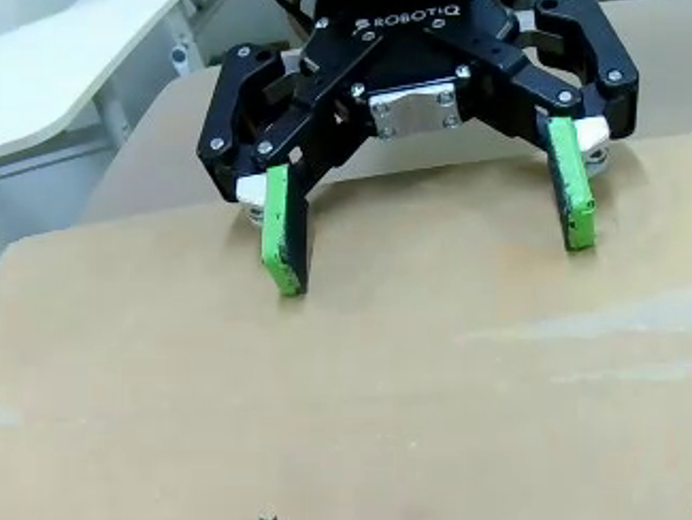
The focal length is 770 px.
The direct distance between the surface at column 661, row 235 and the surface at column 565, row 282 works out to 37 mm.
In the depth comparison of the surface at column 556, row 378 and the surface at column 661, row 235, the closer one is the surface at column 556, row 378.
Of the surface at column 239, row 160 and the surface at column 269, row 367, the one in front from the camera's view is the surface at column 269, row 367.
The distance between the camera and the surface at column 578, row 212 comes out to 222 mm.
Looking through the camera, the surface at column 458, row 267 is about 240 mm away.
The depth of the surface at column 565, row 282 is 222 mm.
The distance from the surface at column 458, row 267 to the surface at column 556, row 378 is 67 mm.
